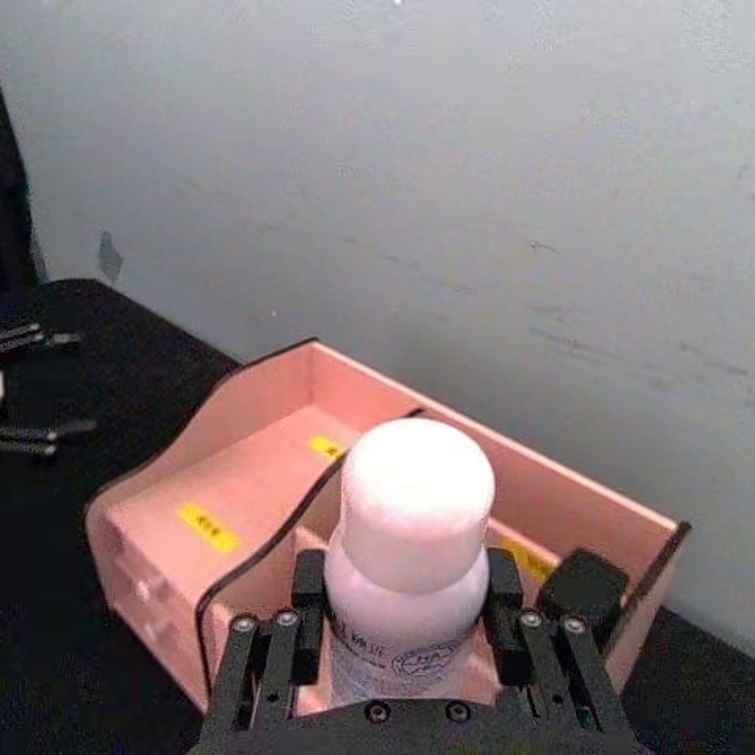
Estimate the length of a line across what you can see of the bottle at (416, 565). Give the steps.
Actual size ≈ 3.8 cm
Edge pixels: (326, 559), (488, 571)
Size in pixels = sqrt((488 - 326)^2 + (571 - 559)^2) = 162 px
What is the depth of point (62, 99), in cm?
76.2
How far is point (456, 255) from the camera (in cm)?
45.6
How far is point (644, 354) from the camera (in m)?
0.388
